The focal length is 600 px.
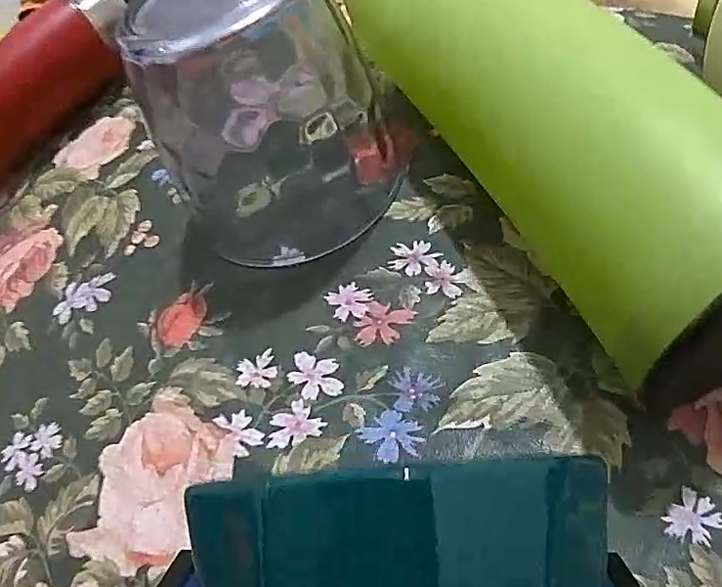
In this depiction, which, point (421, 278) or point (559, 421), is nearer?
point (559, 421)

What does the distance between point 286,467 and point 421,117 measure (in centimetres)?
12.9

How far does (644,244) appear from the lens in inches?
4.20

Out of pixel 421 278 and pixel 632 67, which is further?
pixel 421 278

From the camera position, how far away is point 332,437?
0.510ft

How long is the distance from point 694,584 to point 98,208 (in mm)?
246

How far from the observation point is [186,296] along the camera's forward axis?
0.193 m

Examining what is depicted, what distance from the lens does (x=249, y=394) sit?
0.169m

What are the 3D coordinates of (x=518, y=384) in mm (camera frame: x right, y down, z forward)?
(40, 23, 151)

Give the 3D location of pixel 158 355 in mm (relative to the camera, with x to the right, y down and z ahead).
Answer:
(-64, 18, 184)

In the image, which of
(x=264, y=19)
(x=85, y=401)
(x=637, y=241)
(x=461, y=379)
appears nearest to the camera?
(x=637, y=241)

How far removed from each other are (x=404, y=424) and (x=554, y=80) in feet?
0.306

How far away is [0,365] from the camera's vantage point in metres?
0.204

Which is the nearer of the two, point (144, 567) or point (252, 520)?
point (252, 520)

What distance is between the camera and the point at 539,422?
0.145 metres

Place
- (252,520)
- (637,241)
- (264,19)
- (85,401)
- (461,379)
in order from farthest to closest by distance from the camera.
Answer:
1. (85,401)
2. (461,379)
3. (264,19)
4. (637,241)
5. (252,520)

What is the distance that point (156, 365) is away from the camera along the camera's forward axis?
0.596 ft

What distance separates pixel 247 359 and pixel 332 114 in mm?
74

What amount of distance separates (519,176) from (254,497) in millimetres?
97

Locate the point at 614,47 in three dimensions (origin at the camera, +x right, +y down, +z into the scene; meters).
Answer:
(0.058, -0.062, 0.128)

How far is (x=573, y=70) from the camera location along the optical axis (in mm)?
128

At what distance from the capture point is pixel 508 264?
17.0 cm

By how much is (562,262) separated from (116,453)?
137mm
